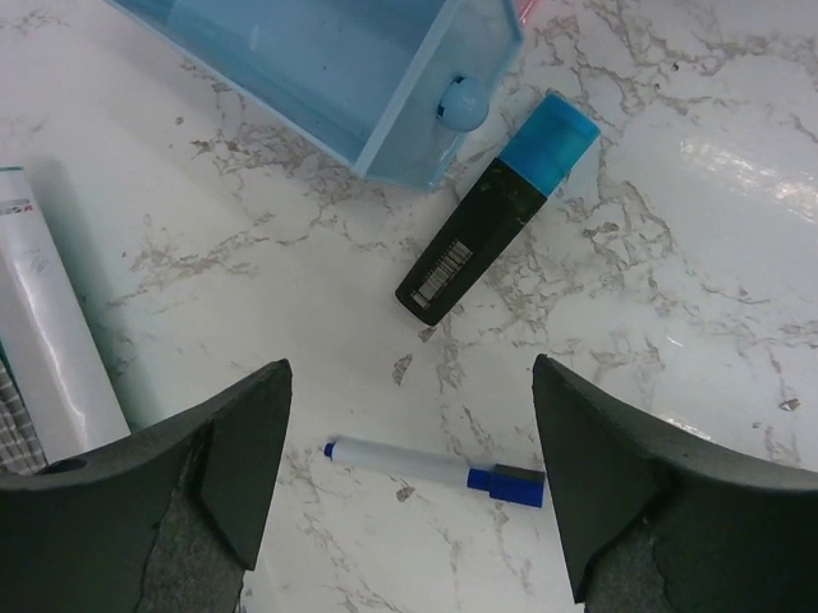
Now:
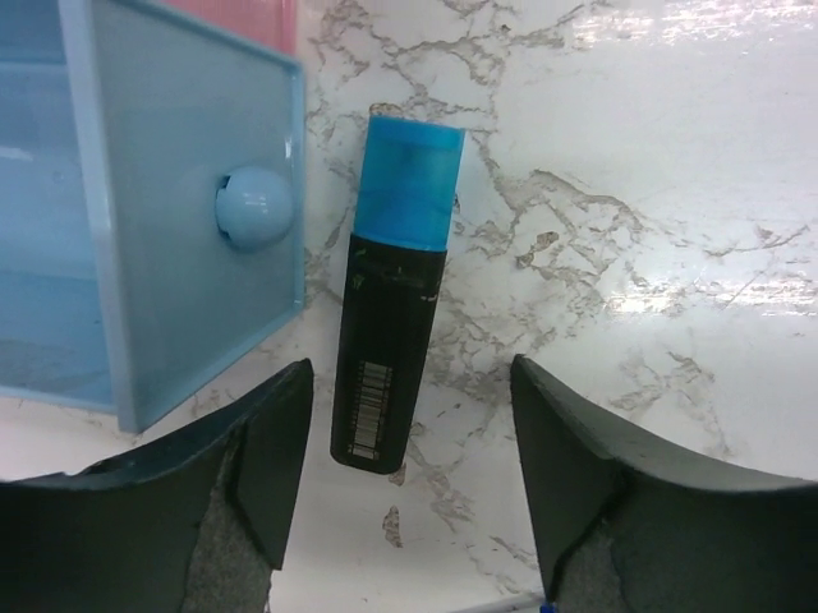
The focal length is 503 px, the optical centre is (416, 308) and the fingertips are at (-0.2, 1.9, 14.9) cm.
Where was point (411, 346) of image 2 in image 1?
[490, 247]
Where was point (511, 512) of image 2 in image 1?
[487, 397]
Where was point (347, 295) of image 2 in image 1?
[470, 194]
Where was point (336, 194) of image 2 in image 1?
[496, 131]
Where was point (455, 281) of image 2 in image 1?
[538, 224]
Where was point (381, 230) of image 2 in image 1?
[517, 163]
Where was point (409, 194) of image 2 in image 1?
[547, 151]
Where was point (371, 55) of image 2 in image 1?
[567, 58]
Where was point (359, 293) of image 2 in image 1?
[481, 194]
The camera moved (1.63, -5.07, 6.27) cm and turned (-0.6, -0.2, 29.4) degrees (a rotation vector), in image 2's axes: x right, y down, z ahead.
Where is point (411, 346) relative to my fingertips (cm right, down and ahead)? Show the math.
In image 1: (490, 247)
Lens distortion: small
Without the rotation = (490, 247) rotated by (0.6, 0.2, -29.4) degrees = (451, 213)
Disparity in y = 213 − 346 = -133 px
Pixels from centre = 213 − 308 = -95 px
Depth = (focal length × move down − pixels from centre × move ahead) ÷ disparity = (503 × (-5.07) − (-95) × 6.27) ÷ (-133) = (-2550.21 − (-595.65)) ÷ (-133) = -1954.56 ÷ (-133) = 14.7 cm
Right of the camera = (x − centre x) × depth ÷ focal length = (411 − 416) × 14.7 ÷ 503 = -0.1 cm
Down from the camera = (y − centre y) × depth ÷ focal length = (346 − 308) × 14.7 ÷ 503 = 1.1 cm
From the fingertips = (right, down, depth) − fingertips = (-0.1, 1.1, 14.7) − (-0.2, 1.9, 14.9) = (0.1, -0.8, -0.2) cm
Is that point where the fingertips would close? yes
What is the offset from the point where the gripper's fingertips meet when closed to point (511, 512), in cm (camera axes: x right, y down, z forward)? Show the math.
In image 1: (487, 397)
Lens distortion: small
Without the rotation = (487, 397) rotated by (0.6, 0.2, -29.4) degrees = (522, 345)
Disparity in y = 345 − 512 = -167 px
Pixels from centre = 345 − 308 = 37 px
Depth = (focal length × move down − pixels from centre × move ahead) ÷ disparity = (503 × (-5.07) − 37 × 6.27) ÷ (-167) = (-2550.21 − 231.99) ÷ (-167) = -2782.2 ÷ (-167) = 16.7 cm
Right of the camera = (x − centre x) × depth ÷ focal length = (511 − 416) × 16.7 ÷ 503 = 3.2 cm
Down from the camera = (y − centre y) × depth ÷ focal length = (512 − 308) × 16.7 ÷ 503 = 6.8 cm
From the fingertips = (right, down, depth) − fingertips = (3.2, 6.8, 16.7) − (-0.2, 1.9, 14.9) = (3.4, 4.9, 1.8) cm
Is that point where the fingertips would close? no
